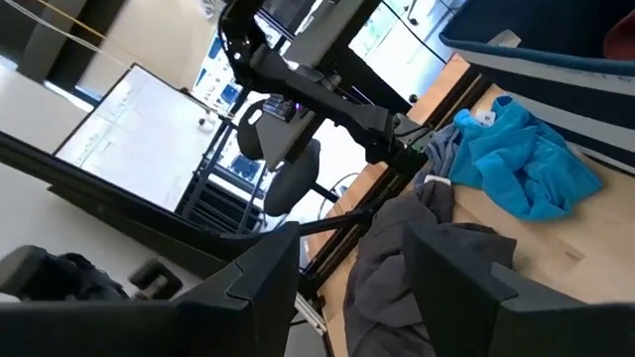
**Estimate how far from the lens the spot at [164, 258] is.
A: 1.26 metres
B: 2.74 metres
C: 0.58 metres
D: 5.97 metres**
B

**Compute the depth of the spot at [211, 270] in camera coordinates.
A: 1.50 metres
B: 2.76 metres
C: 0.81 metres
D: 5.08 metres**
B

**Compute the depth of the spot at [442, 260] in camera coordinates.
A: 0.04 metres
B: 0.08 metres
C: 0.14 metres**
B

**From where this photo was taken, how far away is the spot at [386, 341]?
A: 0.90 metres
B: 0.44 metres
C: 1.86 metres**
B

